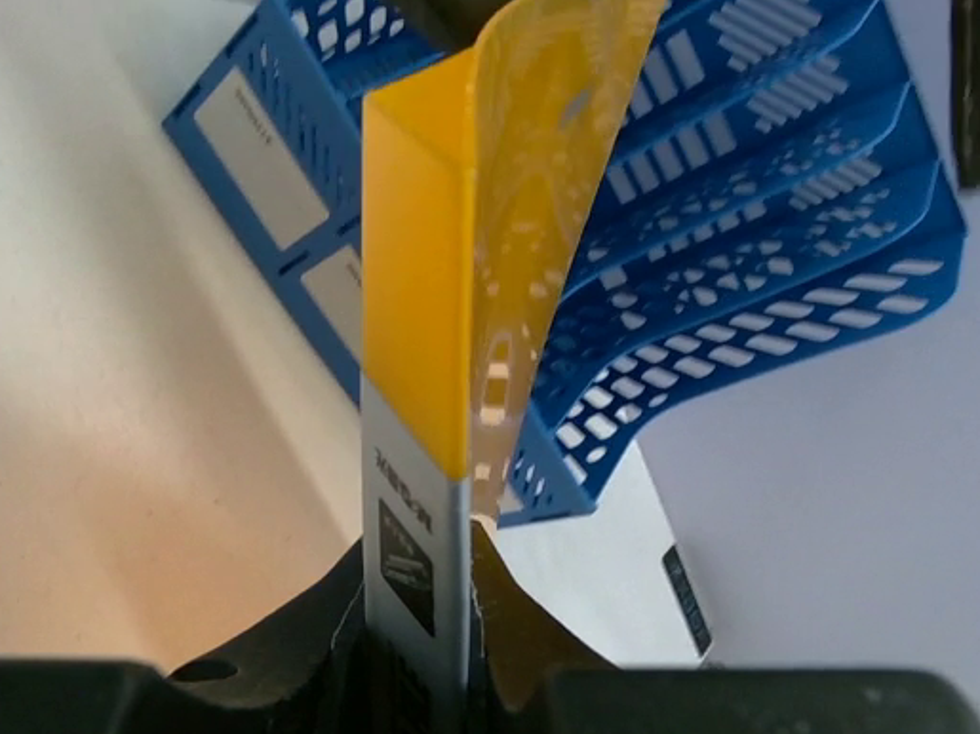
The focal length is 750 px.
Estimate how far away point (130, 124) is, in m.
0.418
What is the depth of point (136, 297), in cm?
40.1
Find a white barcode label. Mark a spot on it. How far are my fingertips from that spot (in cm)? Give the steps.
Where the fingertips would meet: at (427, 533), depth: about 14.9 cm
White barcode label: at (240, 134), depth: about 40.3 cm
Ahead = object depth - fingertip depth = 40.3 - 14.9 = 25.4 cm
Right of the fingertips: about -11.3 cm
Down from the fingertips: about -18.9 cm
Straight-line distance = sqrt(ahead^2 + right^2 + down^2) = sqrt(25.4^2 + (-11.3)^2 + (-18.9)^2) = 33.6 cm
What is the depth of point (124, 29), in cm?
42.6
